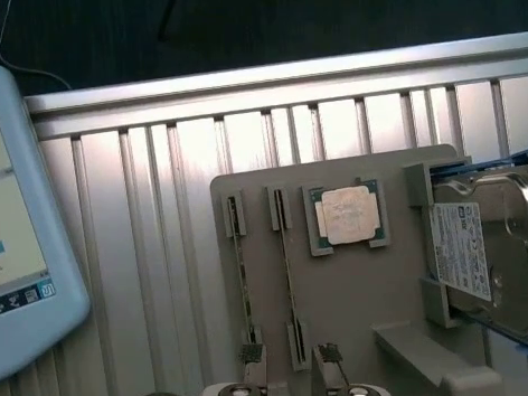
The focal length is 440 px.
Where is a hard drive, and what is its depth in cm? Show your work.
Location: (510, 270)
Edge pixels: (497, 168), (520, 341)
Size in the image = √((520 - 497)² + (341 - 168)²) = 175 px
True size ≈ 9.9 cm
Distance from the camera = focal length · true size / size in the image = 440 · 9.9 / 175 = 24.9 cm
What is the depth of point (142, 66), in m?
1.178
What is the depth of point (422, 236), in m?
0.366
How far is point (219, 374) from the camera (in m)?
0.365
